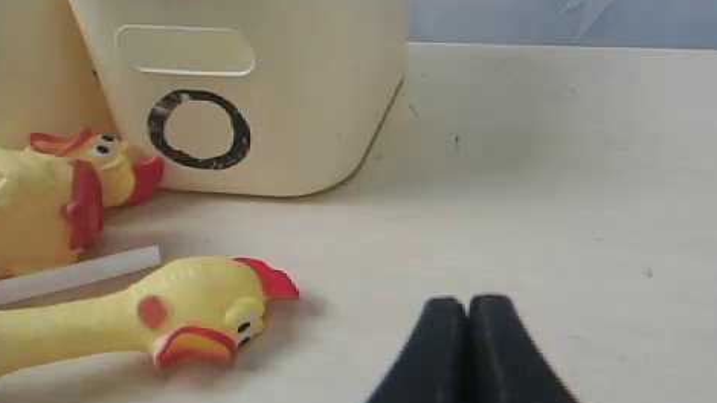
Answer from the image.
Prompt: What's the straight-line gap from fingertip to the rubber chicken located at column 48, row 193, in cm? Reply in plain English.
Response: Around 37.1 cm to the rubber chicken located at column 48, row 193.

